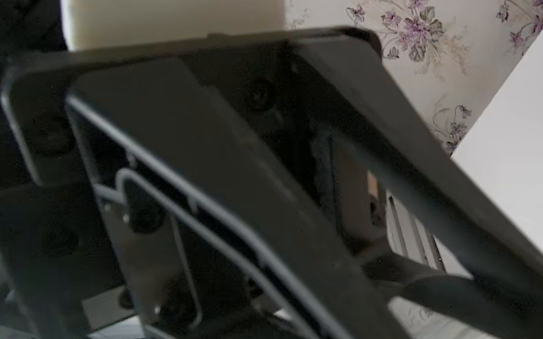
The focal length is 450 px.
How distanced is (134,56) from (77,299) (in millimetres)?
55

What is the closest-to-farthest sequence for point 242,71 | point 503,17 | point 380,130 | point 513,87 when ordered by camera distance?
1. point 380,130
2. point 242,71
3. point 513,87
4. point 503,17

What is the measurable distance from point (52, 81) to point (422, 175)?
0.227 ft

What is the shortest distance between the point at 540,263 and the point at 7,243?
10.5cm

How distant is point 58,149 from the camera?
10.5 centimetres

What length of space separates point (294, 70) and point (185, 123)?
0.105 ft

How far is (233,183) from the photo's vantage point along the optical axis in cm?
7.8

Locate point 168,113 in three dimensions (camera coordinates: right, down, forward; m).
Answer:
(-0.016, -0.009, 0.090)

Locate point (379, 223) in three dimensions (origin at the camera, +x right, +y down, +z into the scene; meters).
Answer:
(0.031, 0.014, 0.126)

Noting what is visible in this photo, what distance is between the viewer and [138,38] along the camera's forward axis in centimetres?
12.0

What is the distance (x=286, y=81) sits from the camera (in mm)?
112

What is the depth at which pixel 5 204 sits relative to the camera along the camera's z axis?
0.361ft

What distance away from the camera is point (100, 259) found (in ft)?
0.391

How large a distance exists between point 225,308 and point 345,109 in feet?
0.159

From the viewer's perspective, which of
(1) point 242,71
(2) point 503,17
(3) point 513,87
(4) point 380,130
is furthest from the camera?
(2) point 503,17

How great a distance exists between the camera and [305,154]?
119 millimetres

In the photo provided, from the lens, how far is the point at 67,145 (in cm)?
10.5

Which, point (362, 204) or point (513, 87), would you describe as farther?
point (513, 87)

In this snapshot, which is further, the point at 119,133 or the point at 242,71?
the point at 242,71

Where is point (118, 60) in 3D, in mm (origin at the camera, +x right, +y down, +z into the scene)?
(-26, -18, 101)

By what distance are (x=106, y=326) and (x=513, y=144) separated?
45.7cm

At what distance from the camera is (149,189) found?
0.304 feet

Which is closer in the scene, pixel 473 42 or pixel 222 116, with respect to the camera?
pixel 222 116
